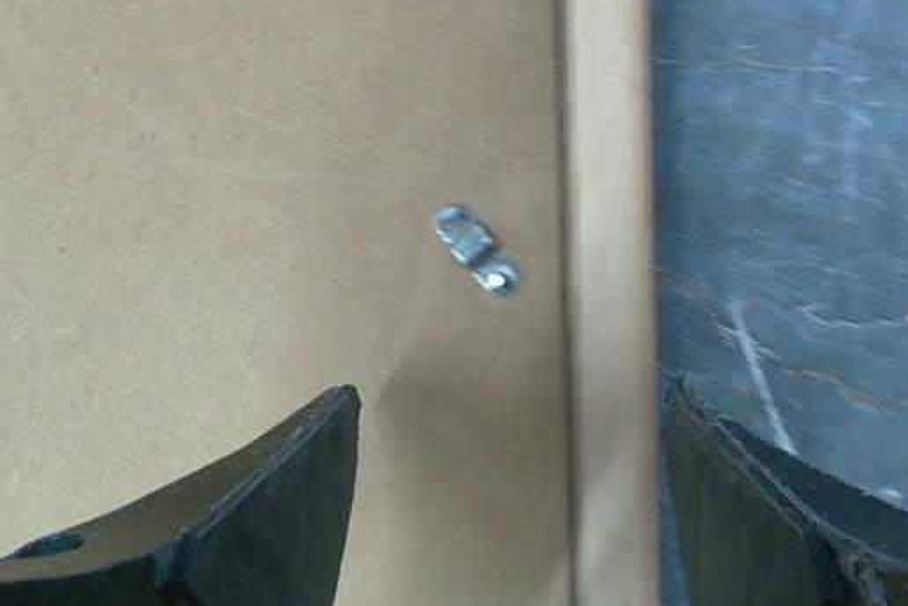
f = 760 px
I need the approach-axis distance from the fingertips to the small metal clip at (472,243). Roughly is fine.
3 centimeters
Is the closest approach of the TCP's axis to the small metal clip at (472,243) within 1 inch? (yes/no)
yes
